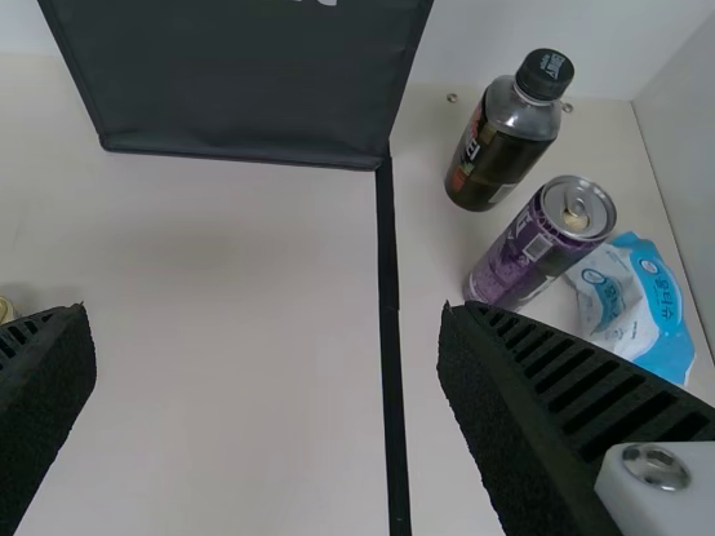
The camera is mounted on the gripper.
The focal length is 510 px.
Question: Jaw opening for the dark bottle located at x=506, y=136 (mm)?
Answer: Probably around 70mm.

Question: What does the dark bottle located at x=506, y=136 measure lengthwise (mm)?
Answer: 163mm.

Question: How far does the blue-white packet located at x=630, y=304 lie from the point of view of this shot (mm)?
Answer: Roughly 427mm from the viewpoint.

Question: closer one? the purple can located at x=533, y=247 / the dark bottle located at x=506, y=136
Answer: The purple can is nearer the lens.

